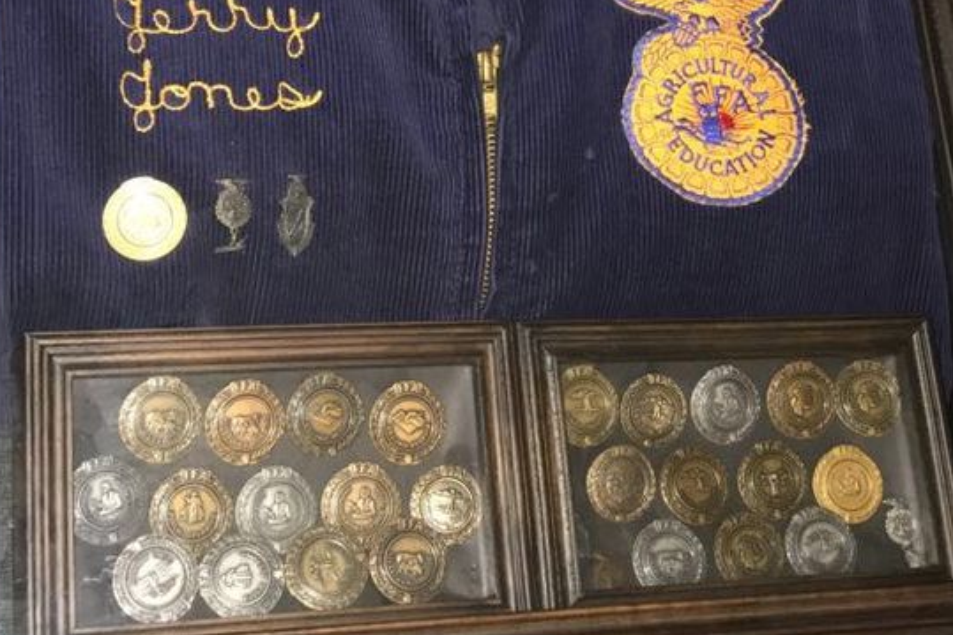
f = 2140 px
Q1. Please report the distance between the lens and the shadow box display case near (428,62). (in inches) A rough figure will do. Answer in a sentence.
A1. In this image, the depth of the shadow box display case near (428,62) is roughly 34 in.

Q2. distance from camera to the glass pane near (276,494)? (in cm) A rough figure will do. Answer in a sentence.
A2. The glass pane near (276,494) has a depth from the camera of 81 cm.

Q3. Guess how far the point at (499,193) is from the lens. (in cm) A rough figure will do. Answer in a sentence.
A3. The distance between the lens and the point at (499,193) is 86 cm.

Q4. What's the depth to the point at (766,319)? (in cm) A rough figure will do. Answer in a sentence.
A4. The estimated depth of the point at (766,319) from the camera is 88 cm.

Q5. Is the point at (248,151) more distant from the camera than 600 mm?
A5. yes

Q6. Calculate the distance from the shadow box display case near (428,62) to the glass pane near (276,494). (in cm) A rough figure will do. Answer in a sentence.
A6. The direct distance between the shadow box display case near (428,62) and the glass pane near (276,494) works out to 18 cm.

